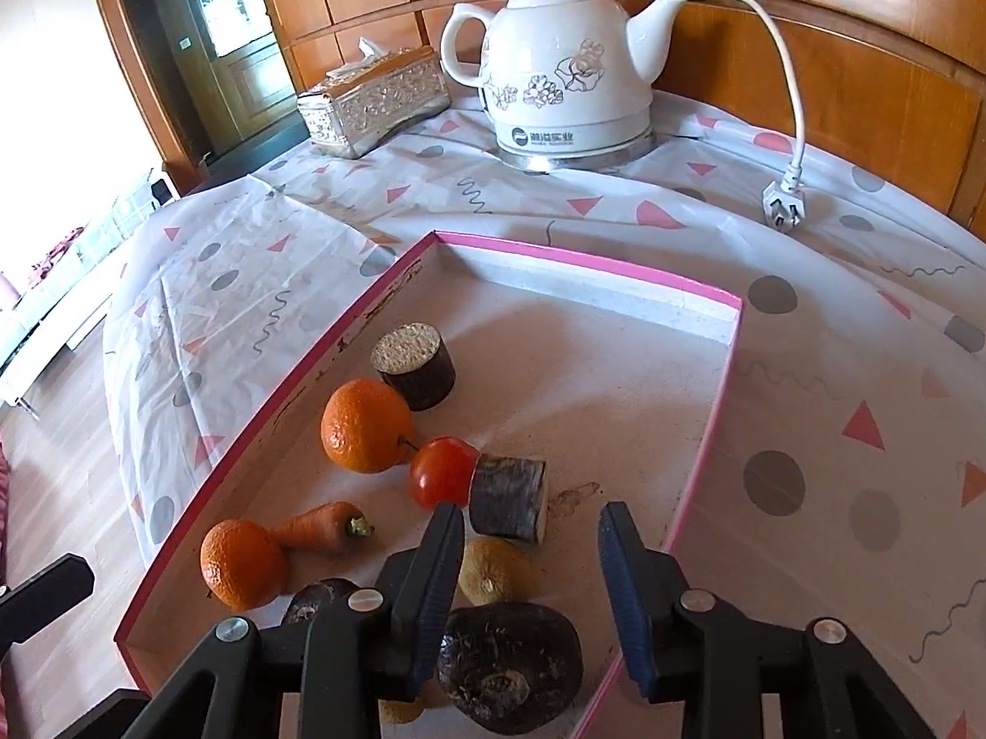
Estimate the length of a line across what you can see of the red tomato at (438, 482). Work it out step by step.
Real size ≈ 2.9 cm
Edge pixels: (432, 508), (451, 437)
Size in the image = sqrt((451 - 432)^2 + (508 - 437)^2) = 73 px
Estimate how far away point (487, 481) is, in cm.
15.2
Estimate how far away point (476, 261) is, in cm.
26.2
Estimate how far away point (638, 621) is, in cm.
7.6
